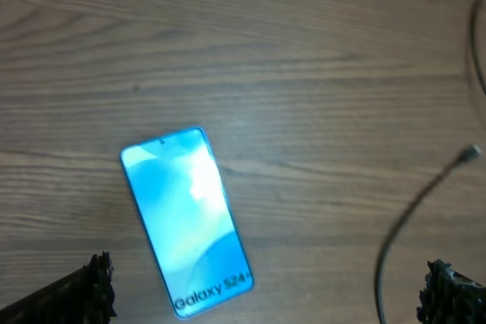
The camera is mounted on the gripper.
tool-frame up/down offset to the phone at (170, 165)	2.2 inches down.
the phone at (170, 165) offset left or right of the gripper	3.5 inches to the left.
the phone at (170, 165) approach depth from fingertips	7.4 inches.
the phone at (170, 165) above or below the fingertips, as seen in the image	Above.
